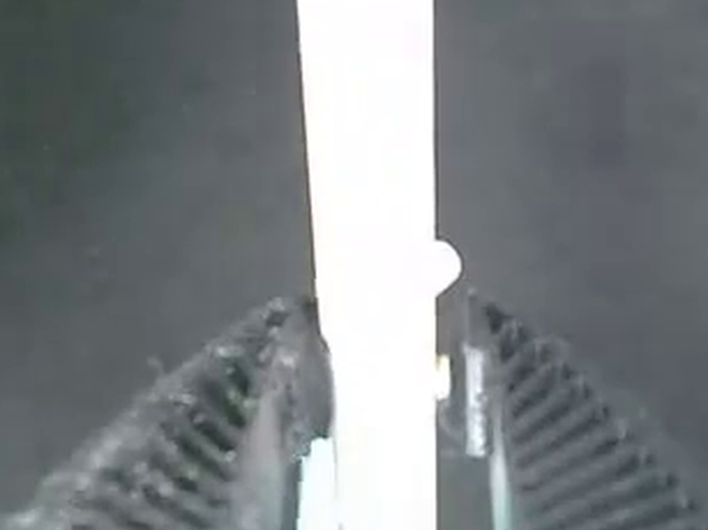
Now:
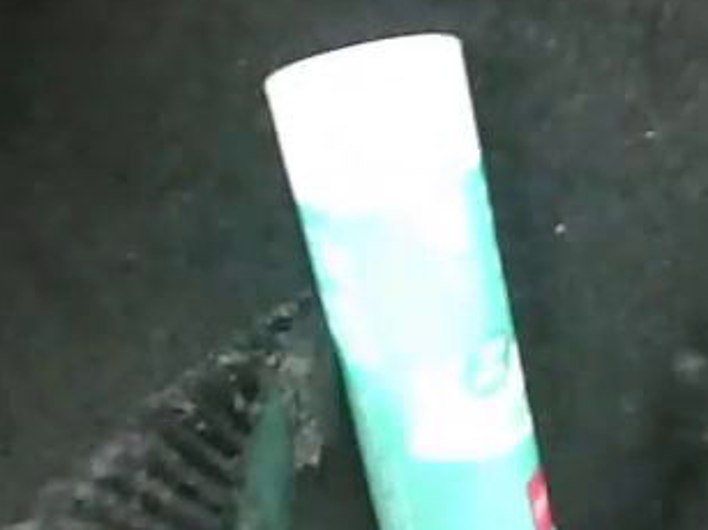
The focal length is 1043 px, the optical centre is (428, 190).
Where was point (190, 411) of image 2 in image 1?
on the gripper
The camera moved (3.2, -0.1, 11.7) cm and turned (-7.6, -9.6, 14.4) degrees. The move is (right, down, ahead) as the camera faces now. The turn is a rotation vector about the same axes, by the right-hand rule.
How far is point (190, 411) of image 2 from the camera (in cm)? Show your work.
In image 1: it moves with the camera, so can't triangulate
Depth by eye ≈ 10.8 cm
